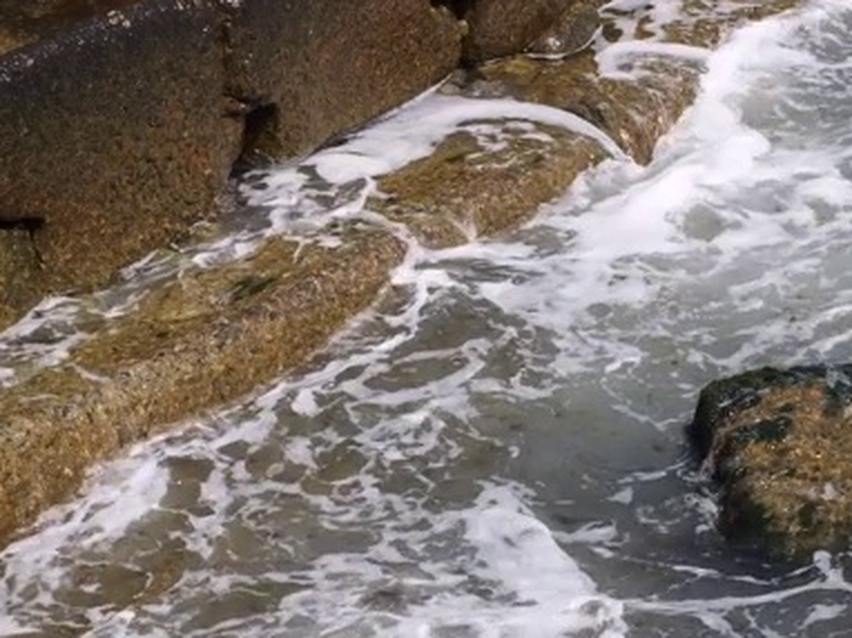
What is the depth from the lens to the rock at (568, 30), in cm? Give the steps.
Edges: (538, 57), (591, 4)
Physical span across the view ≈ 26.0 cm
Span in the image = √((591 - 538)² + (57 - 4)²) = 75 px
Focal length ≈ 2100 px
Depth = focal length · physical span / span in the image = 2100 · 26.0 / 75 = 728.0 cm
